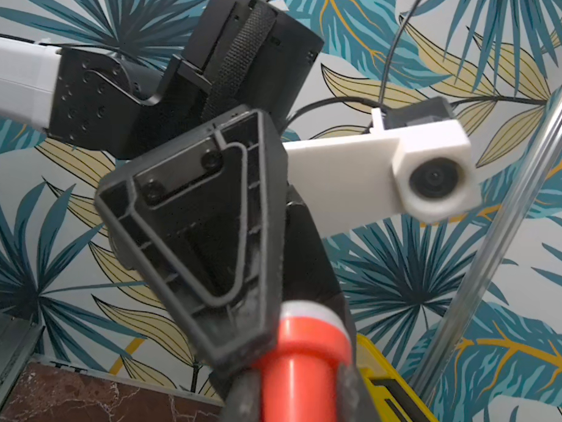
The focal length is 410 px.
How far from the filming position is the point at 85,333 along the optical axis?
0.752 m

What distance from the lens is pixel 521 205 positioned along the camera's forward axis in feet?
2.600

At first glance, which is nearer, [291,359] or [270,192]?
[291,359]

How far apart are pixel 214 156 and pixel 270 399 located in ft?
0.257

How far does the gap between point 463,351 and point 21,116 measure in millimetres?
856

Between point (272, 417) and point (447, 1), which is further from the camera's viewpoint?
point (447, 1)

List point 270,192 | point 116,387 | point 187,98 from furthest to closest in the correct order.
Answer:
point 116,387 > point 187,98 > point 270,192

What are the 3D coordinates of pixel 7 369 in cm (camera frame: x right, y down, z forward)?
(-39.2, 20.6, 64.0)

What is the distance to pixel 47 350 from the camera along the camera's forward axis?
75.3 cm

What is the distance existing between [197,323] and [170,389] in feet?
2.338

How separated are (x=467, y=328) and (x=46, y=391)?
74.9cm

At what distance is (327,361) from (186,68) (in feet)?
0.633

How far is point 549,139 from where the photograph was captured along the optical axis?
2.484ft

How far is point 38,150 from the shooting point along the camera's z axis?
2.071ft

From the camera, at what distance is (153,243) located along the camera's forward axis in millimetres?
124

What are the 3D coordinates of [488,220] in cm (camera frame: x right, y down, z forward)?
(42.0, 1.4, 82.5)

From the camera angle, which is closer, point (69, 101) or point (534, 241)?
point (69, 101)

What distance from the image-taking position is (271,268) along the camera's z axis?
0.107m

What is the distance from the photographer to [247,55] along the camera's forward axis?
220 millimetres

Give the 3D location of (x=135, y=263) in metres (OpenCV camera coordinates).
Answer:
(-0.042, 0.013, 0.123)

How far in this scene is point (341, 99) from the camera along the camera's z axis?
0.675m

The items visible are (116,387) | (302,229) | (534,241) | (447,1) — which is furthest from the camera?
(534,241)

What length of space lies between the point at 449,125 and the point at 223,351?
0.428 feet
